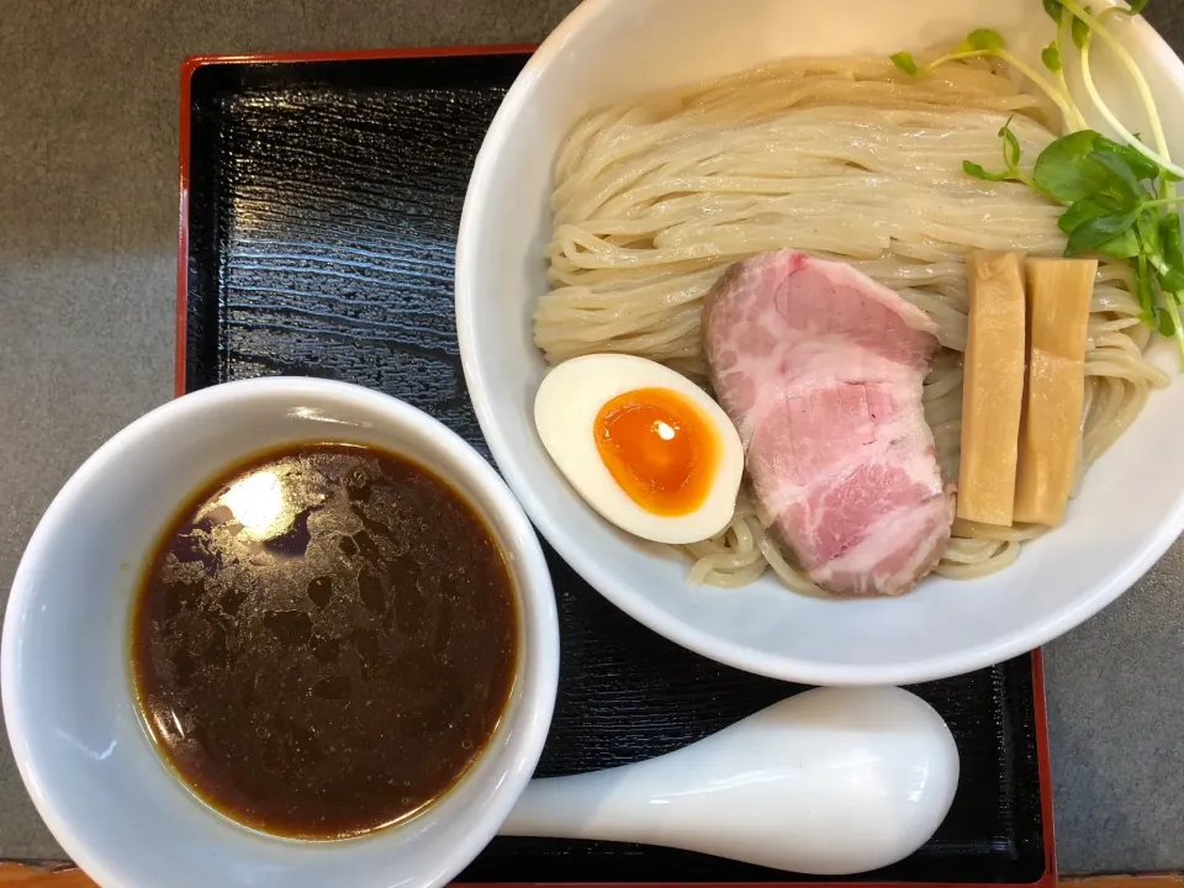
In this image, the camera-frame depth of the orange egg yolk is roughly 27.4 centimeters.
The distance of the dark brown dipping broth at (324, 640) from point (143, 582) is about 4.3 centimeters.
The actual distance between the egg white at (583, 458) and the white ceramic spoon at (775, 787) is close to 9.1 centimeters.
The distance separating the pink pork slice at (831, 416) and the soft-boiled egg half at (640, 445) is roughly 5.2 centimeters.
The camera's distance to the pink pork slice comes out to 28.4 centimeters.
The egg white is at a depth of 26.8 centimeters.
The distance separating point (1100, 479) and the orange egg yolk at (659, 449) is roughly 11.2 centimeters.
